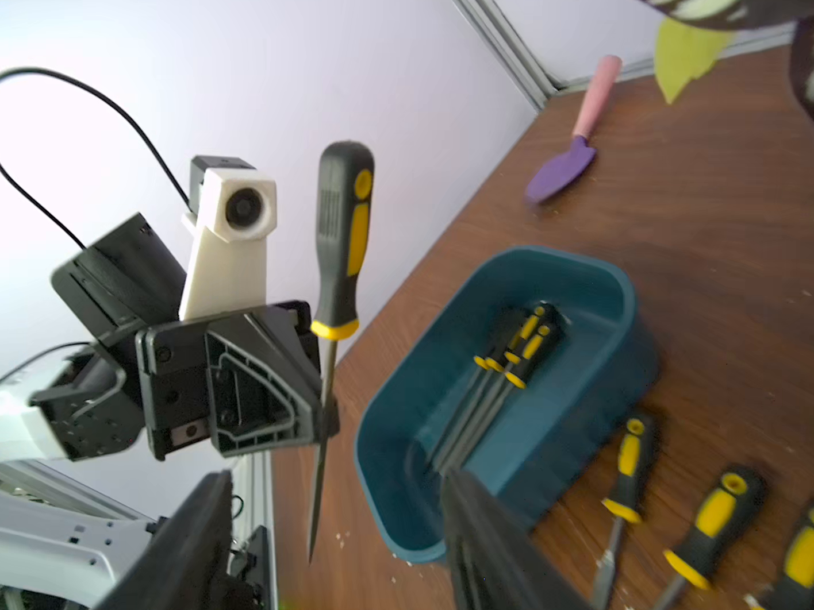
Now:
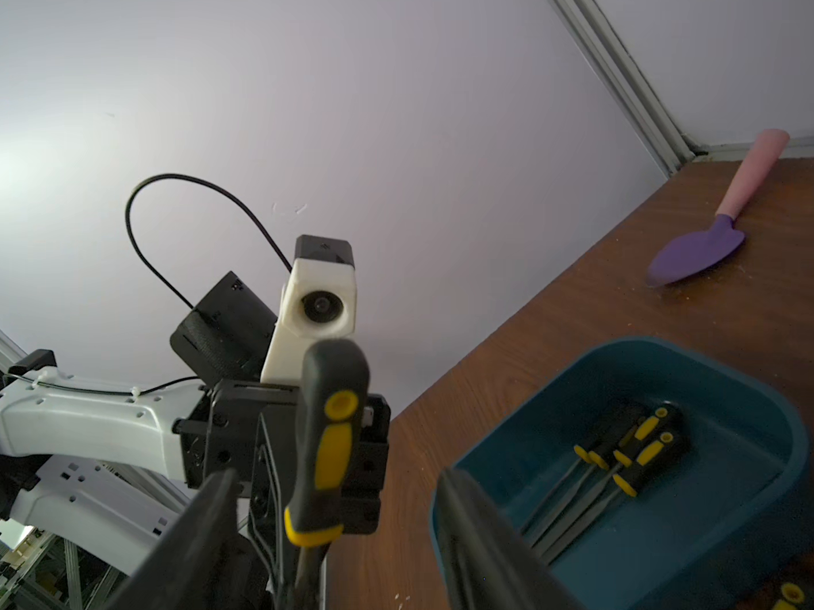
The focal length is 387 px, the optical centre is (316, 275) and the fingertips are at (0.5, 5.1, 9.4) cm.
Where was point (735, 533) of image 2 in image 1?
[587, 388]
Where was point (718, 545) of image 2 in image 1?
[576, 401]
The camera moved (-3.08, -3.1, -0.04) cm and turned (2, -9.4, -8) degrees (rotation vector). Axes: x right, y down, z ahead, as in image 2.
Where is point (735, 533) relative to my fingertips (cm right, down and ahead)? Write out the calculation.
Same point in image 1: (587, 388)
Lens distortion: small, but non-square pixels can throw off triangulation
Depth by eye ≈ 20.8 cm
Right of the camera ≈ 22.6 cm
Down from the camera ≈ 13.1 cm
Offset = (right, down, depth) − fingertips = (22.6, 13.1, 20.8) − (0.5, 5.1, 9.4) = (22.1, 8.0, 11.4) cm
Is that point where the fingertips would close? no
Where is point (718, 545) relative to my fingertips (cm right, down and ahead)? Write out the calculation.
Same point in image 1: (576, 401)
Lens distortion: small, but non-square pixels can throw off triangulation
Depth by eye ≈ 20.9 cm
Right of the camera ≈ 21.8 cm
Down from the camera ≈ 13.7 cm
Offset = (right, down, depth) − fingertips = (21.8, 13.7, 20.9) − (0.5, 5.1, 9.4) = (21.3, 8.6, 11.5) cm
Is that point where the fingertips would close? no
